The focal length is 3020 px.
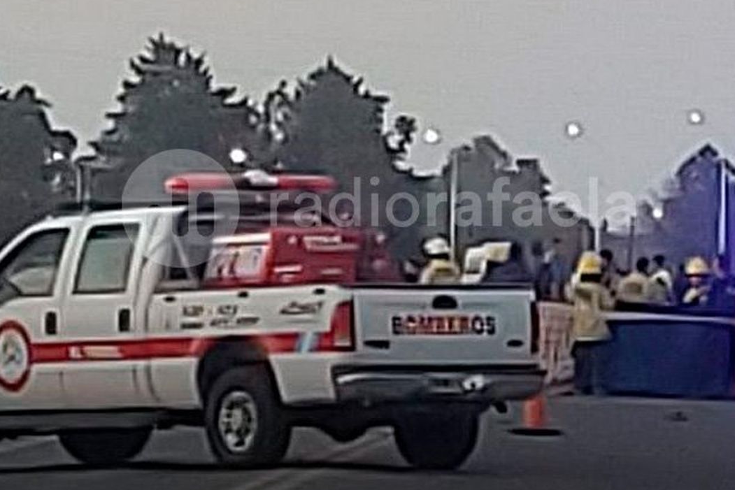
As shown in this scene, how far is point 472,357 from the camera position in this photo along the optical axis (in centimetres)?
2256

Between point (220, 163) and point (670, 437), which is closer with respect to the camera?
point (670, 437)

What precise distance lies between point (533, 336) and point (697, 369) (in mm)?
11073

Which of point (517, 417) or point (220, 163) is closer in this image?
point (517, 417)

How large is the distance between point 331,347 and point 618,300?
45.9 feet

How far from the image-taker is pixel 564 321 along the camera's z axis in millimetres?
34880

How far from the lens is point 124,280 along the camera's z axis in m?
22.9

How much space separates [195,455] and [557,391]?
1075cm

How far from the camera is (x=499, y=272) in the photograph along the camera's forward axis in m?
32.4

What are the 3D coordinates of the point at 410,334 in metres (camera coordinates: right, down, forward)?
(0.31, 0.66, 22.31)

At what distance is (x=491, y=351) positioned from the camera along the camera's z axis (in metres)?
22.6

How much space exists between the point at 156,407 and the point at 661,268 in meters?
19.3

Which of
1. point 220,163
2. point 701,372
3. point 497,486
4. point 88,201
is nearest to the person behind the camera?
point 497,486

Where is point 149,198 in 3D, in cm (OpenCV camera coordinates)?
(-203, -44, 2807)

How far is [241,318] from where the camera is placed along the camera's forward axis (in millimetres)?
22371

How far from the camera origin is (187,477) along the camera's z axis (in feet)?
70.7

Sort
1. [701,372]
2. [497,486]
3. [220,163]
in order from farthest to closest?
1. [220,163]
2. [701,372]
3. [497,486]

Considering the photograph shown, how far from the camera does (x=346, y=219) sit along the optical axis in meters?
29.6

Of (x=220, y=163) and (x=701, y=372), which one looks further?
(x=220, y=163)

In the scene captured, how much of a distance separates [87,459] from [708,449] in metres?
5.11

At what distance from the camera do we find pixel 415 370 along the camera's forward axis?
22.2 meters

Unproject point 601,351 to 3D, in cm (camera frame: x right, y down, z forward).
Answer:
(264, 121, 3413)

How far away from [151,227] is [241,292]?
3.25ft
